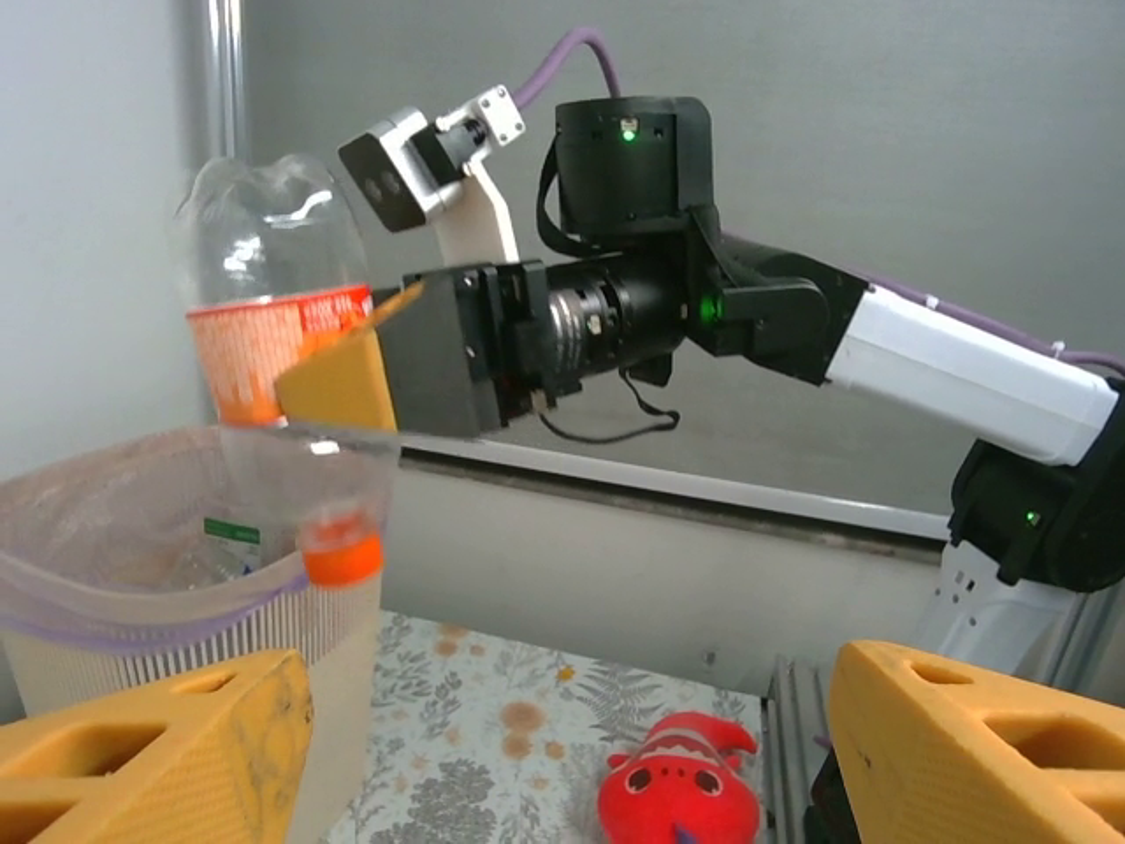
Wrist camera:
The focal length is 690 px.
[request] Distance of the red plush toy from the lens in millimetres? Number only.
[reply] 558
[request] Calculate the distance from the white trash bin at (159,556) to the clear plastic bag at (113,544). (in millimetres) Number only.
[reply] 44
